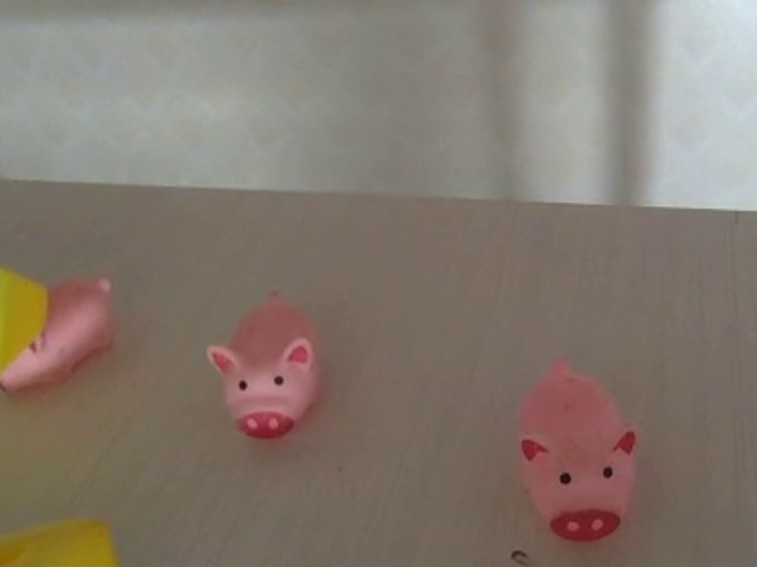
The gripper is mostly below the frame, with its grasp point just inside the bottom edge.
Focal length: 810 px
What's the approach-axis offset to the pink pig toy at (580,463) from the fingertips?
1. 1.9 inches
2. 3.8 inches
2
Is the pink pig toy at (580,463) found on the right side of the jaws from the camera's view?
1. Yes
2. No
1
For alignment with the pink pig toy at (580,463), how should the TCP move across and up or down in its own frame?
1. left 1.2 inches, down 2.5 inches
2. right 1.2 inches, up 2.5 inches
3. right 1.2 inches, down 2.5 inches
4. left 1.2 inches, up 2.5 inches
3
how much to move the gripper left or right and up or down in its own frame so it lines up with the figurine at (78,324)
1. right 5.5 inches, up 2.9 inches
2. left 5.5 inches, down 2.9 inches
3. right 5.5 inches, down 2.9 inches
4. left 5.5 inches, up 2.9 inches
2
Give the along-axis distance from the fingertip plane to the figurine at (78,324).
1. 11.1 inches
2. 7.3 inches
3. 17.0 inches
2
